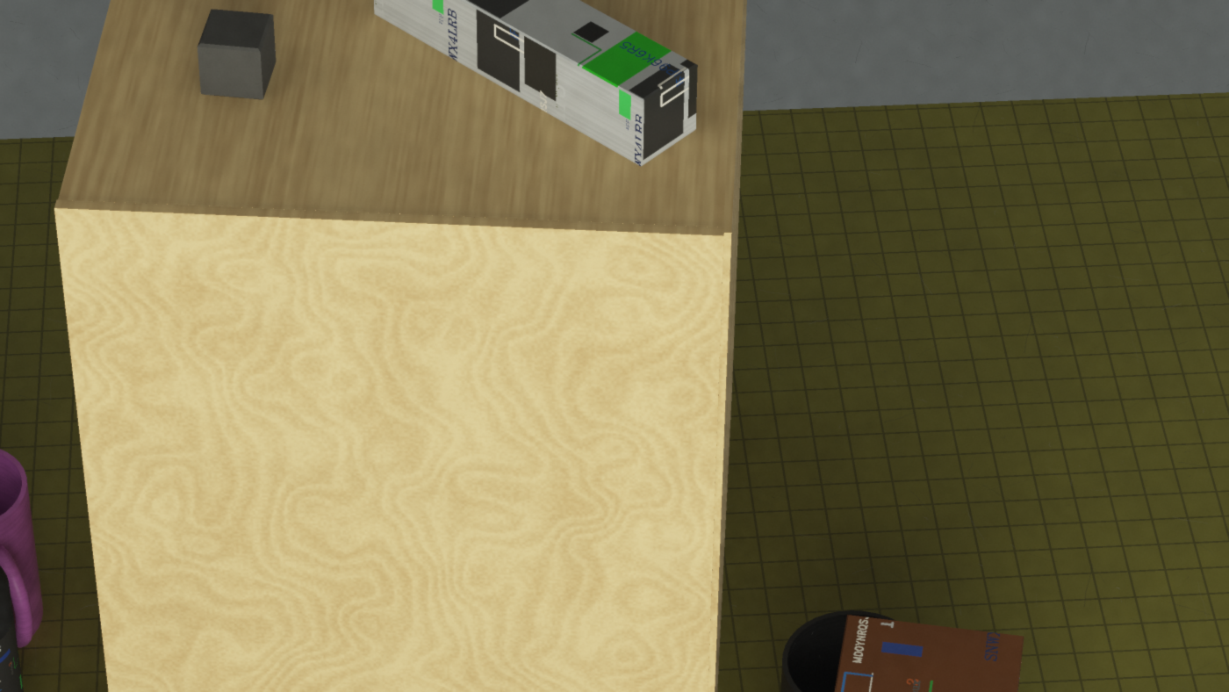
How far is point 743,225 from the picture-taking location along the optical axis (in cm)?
261.6

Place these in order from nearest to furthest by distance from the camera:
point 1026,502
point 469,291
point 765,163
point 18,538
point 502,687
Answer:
1. point 469,291
2. point 502,687
3. point 18,538
4. point 1026,502
5. point 765,163

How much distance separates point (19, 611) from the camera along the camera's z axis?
2.237m

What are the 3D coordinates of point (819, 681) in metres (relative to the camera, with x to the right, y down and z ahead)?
(0.120, 0.196, 2.238)

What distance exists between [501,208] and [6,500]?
1.983 ft

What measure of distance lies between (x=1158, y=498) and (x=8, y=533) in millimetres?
718

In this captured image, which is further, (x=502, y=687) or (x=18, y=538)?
(x=18, y=538)

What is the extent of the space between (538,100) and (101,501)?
0.305 metres

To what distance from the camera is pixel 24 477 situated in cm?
226.4

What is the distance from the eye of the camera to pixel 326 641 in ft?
6.527

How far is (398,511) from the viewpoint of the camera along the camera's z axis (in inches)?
75.81

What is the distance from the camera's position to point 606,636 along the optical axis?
1.975m

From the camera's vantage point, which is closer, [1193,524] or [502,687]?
[502,687]

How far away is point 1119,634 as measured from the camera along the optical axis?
2323 millimetres

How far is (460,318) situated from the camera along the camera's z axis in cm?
183.9

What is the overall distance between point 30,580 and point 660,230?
2.116 feet

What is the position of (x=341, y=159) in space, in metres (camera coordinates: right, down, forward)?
(-0.131, -0.090, 1.839)
